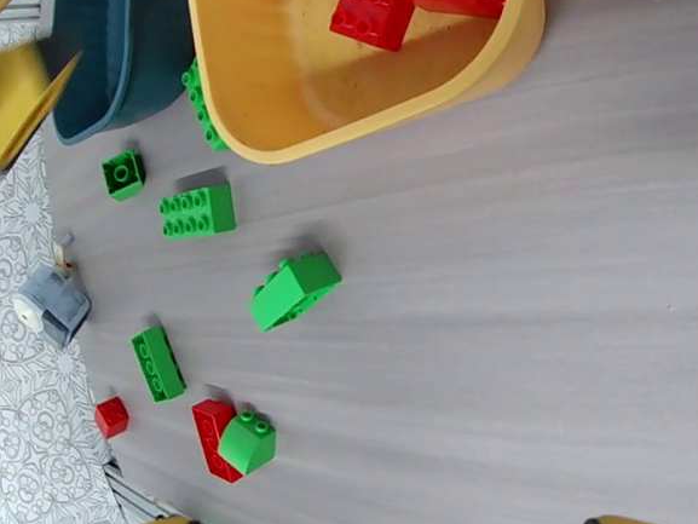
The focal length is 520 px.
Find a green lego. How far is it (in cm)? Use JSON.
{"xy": [295, 287], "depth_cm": 26.4}
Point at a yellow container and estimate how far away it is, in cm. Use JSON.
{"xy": [292, 88], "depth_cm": 25.4}
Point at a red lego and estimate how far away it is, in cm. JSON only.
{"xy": [212, 415], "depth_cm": 36.5}
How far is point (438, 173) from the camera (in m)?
0.24
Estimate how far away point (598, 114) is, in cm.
18.9
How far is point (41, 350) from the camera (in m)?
0.59
